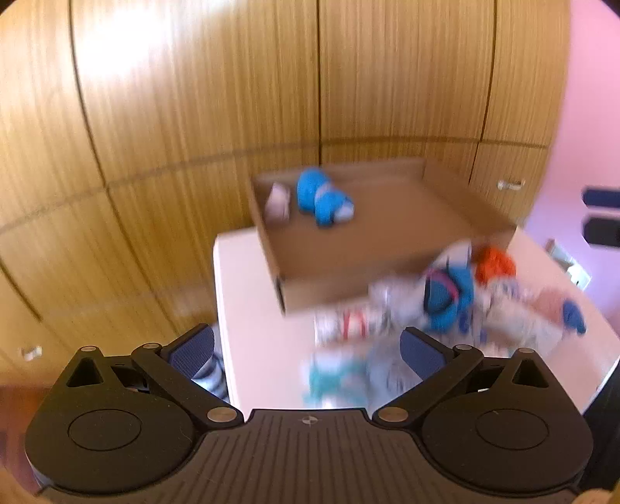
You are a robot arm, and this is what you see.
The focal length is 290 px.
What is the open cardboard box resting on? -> A white table
For this image, determine the depth of the shallow cardboard box @ (387, 248). In cm, please. Number only. -> 34.1
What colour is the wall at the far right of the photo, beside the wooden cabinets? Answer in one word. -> Pink
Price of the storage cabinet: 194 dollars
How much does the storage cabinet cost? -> 194 dollars
How wide do my fingers need to spread to hold the item @ (278, 201), in cm? Number only. -> 3.4
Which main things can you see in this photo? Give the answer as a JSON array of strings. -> ["cardboard box", "table", "rolled-up bundles", "wooden cabinets", "black gripper"]
Looking at this photo, what's the depth of the item @ (278, 201), in cm? Number only. -> 38.7
